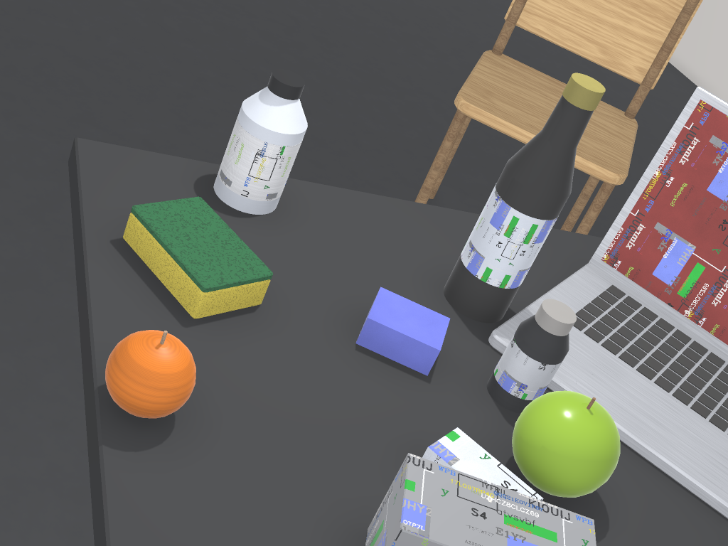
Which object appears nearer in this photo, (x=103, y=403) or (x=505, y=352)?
(x=103, y=403)

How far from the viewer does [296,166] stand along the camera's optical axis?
315.5cm

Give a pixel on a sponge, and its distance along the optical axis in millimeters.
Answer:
(197, 256), 909 millimeters

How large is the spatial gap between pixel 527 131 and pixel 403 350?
6.056 feet

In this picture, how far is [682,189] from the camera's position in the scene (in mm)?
1128

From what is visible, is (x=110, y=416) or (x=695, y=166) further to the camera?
(x=695, y=166)

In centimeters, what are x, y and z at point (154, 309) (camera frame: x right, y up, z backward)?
(-15.9, -2.8, -89.2)

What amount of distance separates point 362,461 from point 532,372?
0.565ft

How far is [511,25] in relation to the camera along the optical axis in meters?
3.000

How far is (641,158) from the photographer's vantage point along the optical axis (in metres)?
4.098

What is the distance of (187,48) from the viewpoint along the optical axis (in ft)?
11.450

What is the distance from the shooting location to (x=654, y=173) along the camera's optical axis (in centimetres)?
113.9

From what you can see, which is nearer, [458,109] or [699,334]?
[699,334]

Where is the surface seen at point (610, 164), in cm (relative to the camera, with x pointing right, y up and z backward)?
(57.4, 25.2, -273.4)

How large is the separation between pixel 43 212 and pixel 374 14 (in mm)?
2018

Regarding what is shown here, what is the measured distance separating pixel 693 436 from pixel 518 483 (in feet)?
0.774

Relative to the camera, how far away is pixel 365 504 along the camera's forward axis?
80.5cm

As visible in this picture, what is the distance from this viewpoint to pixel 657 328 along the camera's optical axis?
112.5cm
